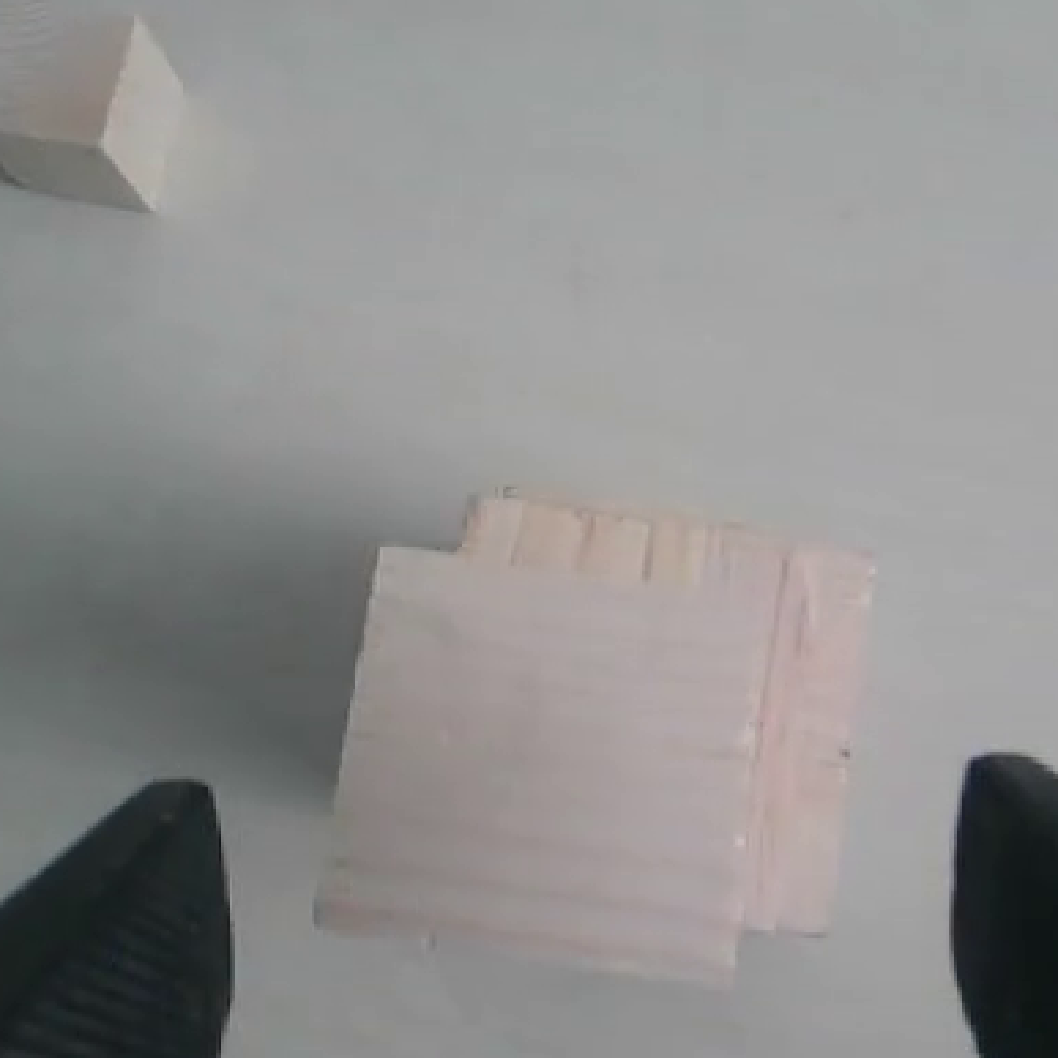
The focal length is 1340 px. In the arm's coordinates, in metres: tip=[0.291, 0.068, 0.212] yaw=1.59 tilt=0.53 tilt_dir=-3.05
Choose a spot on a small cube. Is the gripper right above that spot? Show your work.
Small cube: pixel (75, 102)
Spot straight below the gripper: (587, 836)
Offset right in the picture ≈ -0.136 m
Offset up in the picture ≈ 0.170 m
Picture right, in the arm's axes = (cos(yaw), sin(yaw)) = (cos(1.59), sin(1.59)) = (-0.019, 1.000)
Picture up, in the arm's axes = (-sin(yaw), cos(yaw)) = (-1.000, -0.019)
Move = offset right · picture right + offset up · picture up = -0.136 · (-0.019, 1.000) + 0.170 · (-1.000, -0.019) = (-0.167, -0.139) m
Goal = tip + move = (0.291, 0.068) + (-0.167, -0.139) = (0.124, -0.071) m
Distance to move = √((-0.167)² + (-0.139)²) = 0.217 m
Lined up (within 0.02 m)? 0.217 ≥ 0.02, so no
